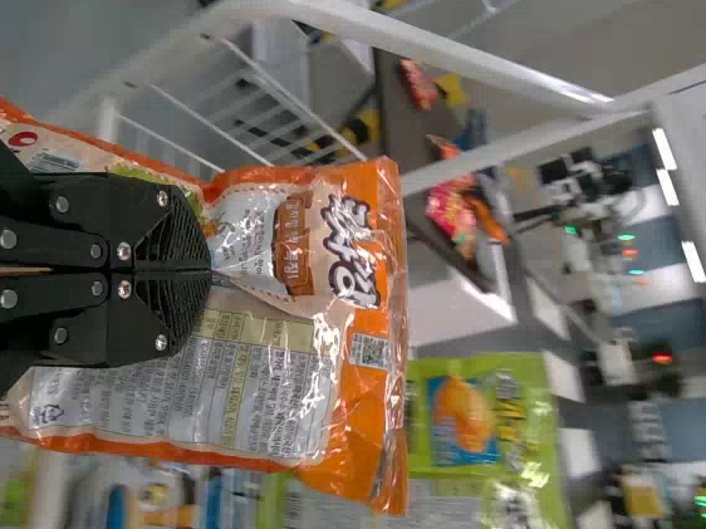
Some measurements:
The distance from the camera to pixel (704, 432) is 640 cm.
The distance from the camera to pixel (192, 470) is 45 cm.
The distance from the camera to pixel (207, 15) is 31 cm.
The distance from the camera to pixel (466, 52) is 35 cm.
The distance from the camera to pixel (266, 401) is 19 cm.
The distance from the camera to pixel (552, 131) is 43 cm.
